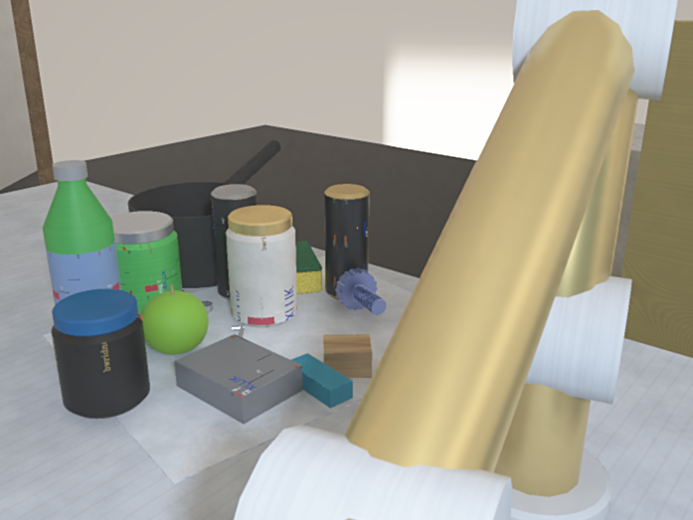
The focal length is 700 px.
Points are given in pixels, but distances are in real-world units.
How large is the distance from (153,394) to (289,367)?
0.431 ft

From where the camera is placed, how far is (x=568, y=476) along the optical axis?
478 millimetres

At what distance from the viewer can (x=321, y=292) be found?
0.881 m

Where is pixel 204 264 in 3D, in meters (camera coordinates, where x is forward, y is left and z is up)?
(0.887, 0.179, -0.006)

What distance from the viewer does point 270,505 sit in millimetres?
252

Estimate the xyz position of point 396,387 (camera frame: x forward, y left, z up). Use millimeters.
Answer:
(285, -20, -51)

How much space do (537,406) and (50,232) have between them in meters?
0.471

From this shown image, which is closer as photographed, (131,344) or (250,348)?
(131,344)

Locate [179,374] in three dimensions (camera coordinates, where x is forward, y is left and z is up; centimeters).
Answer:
(66.4, 15.7, -10.8)

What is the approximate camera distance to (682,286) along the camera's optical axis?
2297 millimetres

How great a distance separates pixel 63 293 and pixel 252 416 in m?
0.229

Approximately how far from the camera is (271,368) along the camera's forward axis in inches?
25.59

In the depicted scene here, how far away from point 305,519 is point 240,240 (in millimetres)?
528

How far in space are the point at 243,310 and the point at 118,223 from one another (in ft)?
0.556

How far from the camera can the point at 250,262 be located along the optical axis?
757 mm

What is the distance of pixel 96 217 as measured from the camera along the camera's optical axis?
677mm

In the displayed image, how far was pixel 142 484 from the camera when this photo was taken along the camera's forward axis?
544 millimetres

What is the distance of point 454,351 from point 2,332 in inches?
25.72

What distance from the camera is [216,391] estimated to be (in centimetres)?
62.9
